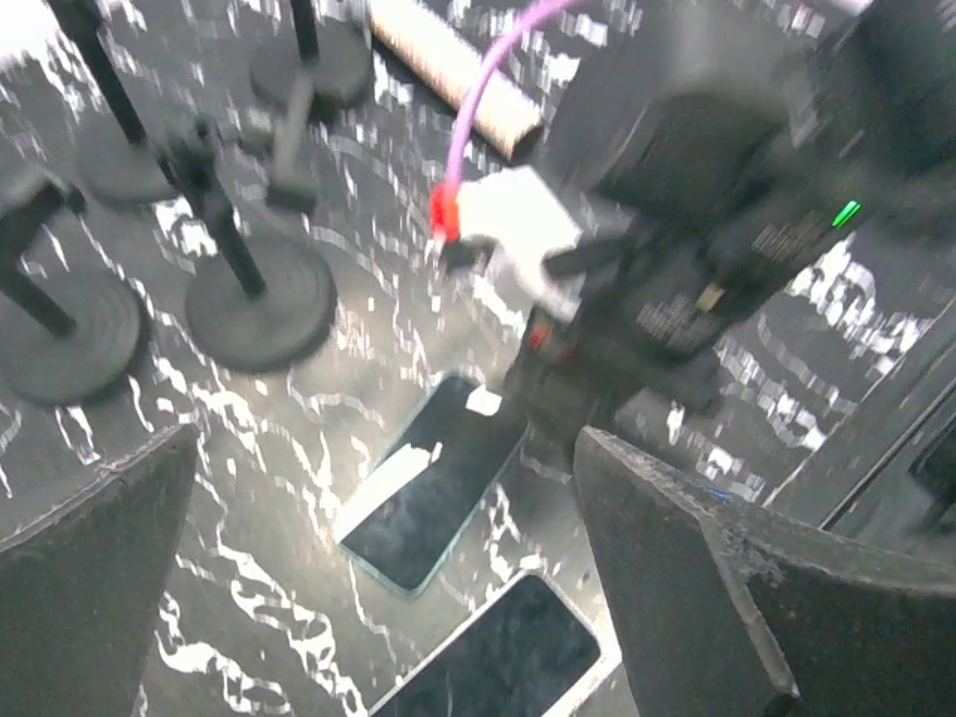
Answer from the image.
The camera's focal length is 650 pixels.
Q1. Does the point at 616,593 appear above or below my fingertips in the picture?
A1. below

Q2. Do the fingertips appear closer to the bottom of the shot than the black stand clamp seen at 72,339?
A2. yes

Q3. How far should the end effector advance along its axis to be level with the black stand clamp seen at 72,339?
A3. ~23 cm

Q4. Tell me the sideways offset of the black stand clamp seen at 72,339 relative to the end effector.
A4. 23 cm left

